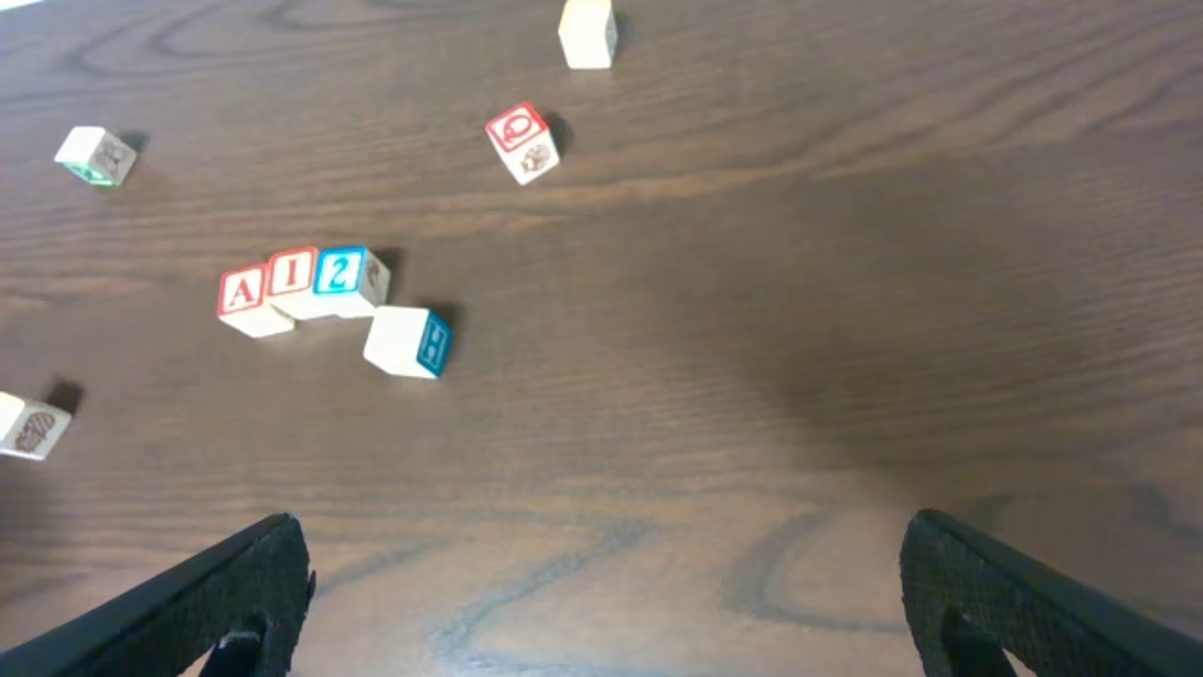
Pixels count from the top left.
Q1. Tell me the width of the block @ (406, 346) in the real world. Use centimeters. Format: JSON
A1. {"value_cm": 4.0}

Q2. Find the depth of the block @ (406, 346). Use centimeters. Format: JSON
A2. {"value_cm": 31.6}

